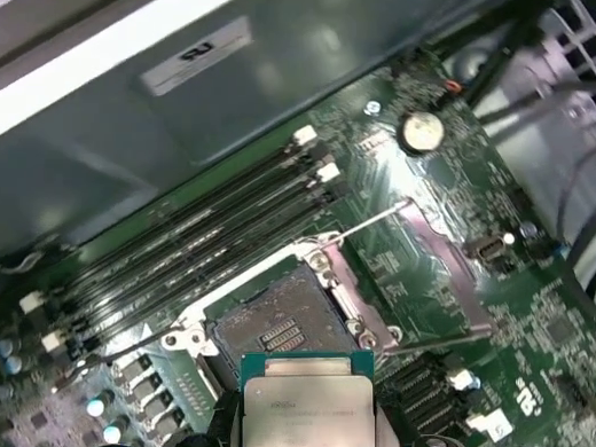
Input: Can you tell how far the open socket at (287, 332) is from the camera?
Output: 8.8 inches.
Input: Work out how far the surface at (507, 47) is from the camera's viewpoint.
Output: 9.8 inches.
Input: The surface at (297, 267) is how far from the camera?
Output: 8.8 inches.
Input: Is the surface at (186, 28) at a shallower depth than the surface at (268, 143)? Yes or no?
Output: Yes.
